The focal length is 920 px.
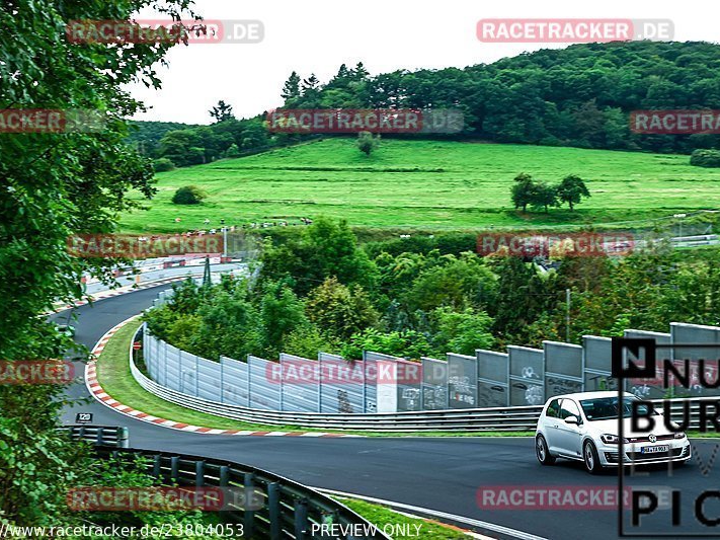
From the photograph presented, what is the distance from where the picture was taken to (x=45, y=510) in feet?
45.0

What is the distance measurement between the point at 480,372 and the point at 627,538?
17.8m

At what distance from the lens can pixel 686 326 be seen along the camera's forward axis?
74.9 feet

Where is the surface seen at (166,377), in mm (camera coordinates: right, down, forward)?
(-10437, 5793, 49639)

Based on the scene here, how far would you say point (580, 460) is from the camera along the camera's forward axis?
17.2 m

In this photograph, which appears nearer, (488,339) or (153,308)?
(488,339)

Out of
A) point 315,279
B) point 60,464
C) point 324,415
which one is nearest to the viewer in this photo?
point 60,464

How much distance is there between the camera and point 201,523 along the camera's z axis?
1554 centimetres

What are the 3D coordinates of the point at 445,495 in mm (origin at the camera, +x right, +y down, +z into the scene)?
(1551, 4119, 16739)

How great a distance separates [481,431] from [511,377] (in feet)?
6.26

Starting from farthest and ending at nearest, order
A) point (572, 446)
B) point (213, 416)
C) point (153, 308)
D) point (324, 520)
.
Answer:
1. point (153, 308)
2. point (213, 416)
3. point (572, 446)
4. point (324, 520)

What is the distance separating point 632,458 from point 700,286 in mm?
20083

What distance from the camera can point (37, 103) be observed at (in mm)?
13472

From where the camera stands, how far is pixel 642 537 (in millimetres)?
12247

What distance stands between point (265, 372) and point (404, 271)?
3622 cm

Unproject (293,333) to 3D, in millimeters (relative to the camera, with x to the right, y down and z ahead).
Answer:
(-3347, 3196, 46025)

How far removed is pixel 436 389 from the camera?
3214 centimetres

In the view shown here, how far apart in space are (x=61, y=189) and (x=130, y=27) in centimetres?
618

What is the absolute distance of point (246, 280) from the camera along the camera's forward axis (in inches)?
2505

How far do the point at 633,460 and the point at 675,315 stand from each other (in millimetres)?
19889

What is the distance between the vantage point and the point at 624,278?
3961 centimetres

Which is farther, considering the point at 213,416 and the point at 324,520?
the point at 213,416

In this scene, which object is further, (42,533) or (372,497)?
(372,497)
